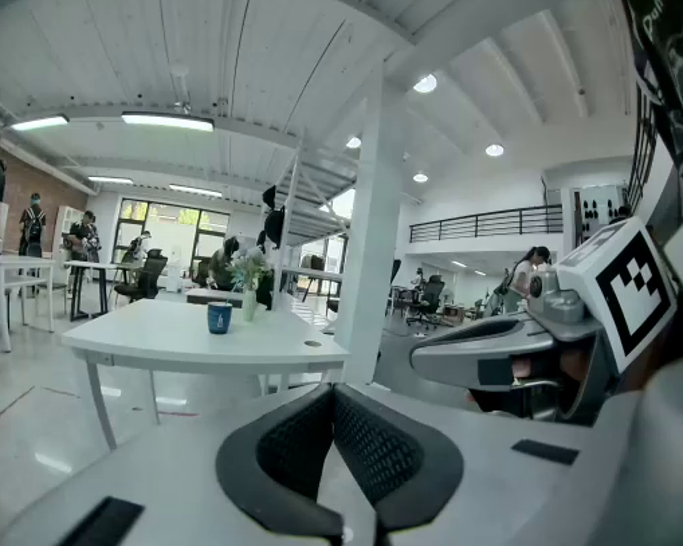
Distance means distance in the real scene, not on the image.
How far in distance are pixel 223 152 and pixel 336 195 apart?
2815mm

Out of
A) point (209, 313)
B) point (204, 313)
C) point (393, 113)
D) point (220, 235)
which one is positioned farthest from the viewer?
point (220, 235)

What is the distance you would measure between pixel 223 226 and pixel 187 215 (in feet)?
3.261

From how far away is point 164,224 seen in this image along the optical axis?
4.047 meters

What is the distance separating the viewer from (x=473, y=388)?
0.116 m

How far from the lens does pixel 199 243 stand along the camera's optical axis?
4.499 meters

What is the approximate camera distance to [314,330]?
866 mm

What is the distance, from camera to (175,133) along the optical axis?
2.494 meters

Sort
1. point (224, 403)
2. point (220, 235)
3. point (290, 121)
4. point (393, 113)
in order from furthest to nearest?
point (220, 235) > point (290, 121) > point (393, 113) > point (224, 403)

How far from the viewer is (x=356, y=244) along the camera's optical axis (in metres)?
1.408

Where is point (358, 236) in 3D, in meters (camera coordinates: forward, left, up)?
(1.390, -0.121, 0.251)

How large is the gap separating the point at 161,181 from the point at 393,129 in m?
5.626

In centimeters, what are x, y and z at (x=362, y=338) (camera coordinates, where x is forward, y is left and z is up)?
(134.1, -15.0, -44.9)

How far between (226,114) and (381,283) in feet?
10.152

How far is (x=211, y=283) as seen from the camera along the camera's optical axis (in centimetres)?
245.9

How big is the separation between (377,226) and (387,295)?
493 millimetres

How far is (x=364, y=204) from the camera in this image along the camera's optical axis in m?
1.399

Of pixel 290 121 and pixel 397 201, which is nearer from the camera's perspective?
pixel 397 201

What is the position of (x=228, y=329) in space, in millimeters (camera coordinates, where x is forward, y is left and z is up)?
(658, 409, -203)

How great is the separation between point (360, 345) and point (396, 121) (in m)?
1.795

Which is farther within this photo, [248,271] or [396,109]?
[396,109]

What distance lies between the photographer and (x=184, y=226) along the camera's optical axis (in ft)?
14.034

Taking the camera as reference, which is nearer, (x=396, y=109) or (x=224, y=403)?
(x=224, y=403)
